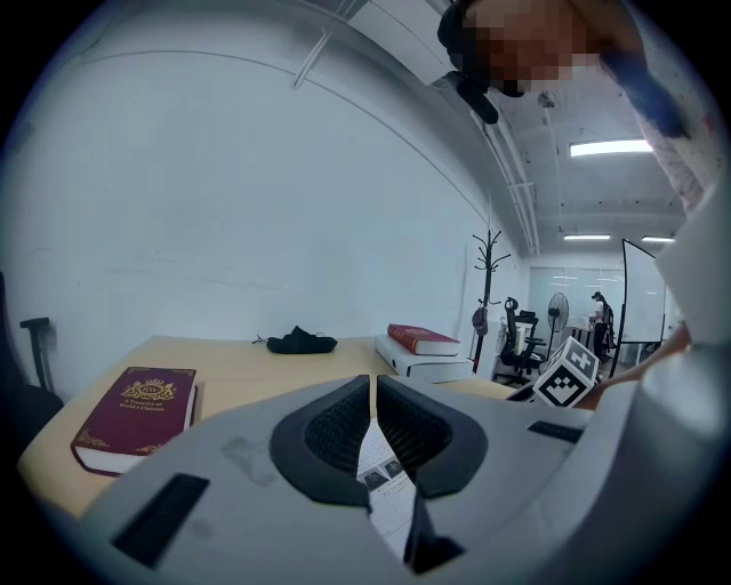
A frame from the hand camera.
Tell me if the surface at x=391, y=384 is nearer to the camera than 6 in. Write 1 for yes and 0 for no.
1
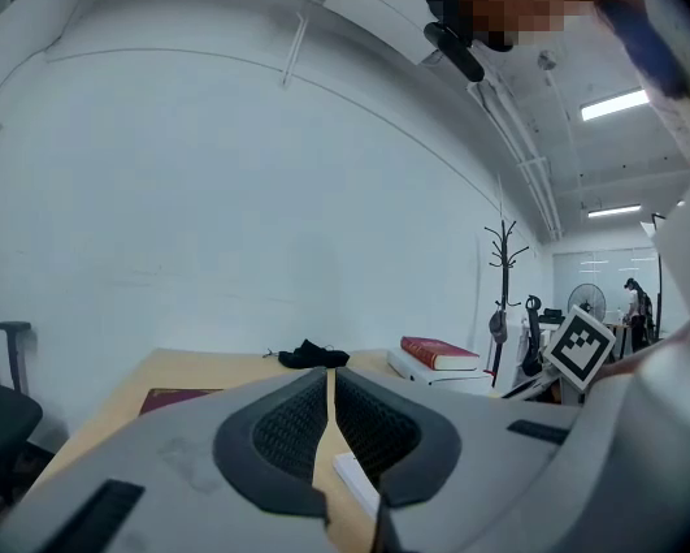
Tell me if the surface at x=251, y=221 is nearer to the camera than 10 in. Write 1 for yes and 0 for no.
0
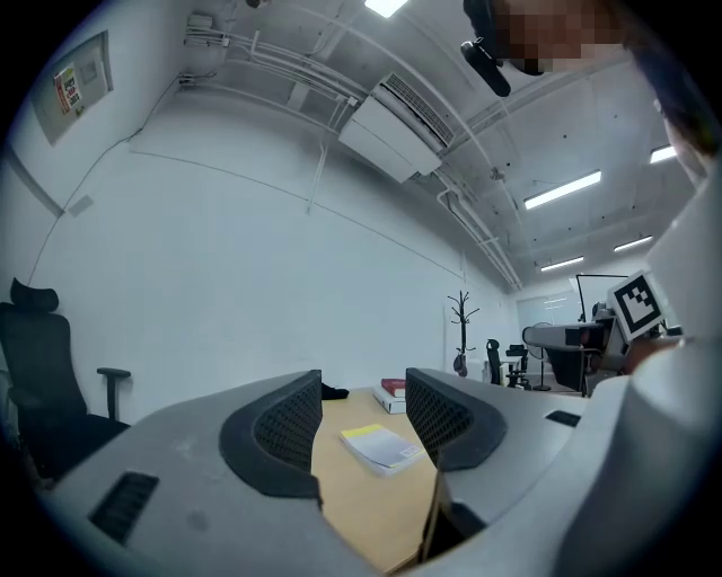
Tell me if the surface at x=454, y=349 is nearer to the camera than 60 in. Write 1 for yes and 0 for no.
0
